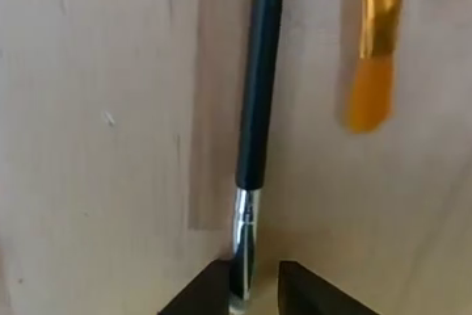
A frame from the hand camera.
Operator: To bring the black-handled paintbrush @ x=256, y=82 into the middle of the view after focusing on the orange-handled brush @ x=375, y=42, should I tell the operator to pan right or left?
1. left 2. right
Robot: 1. left
Operator: Pushing the orange-handled brush @ x=375, y=42 over toward the black-handled paintbrush @ x=256, y=82: right or left, camera view?
1. left 2. right
Robot: 1. left
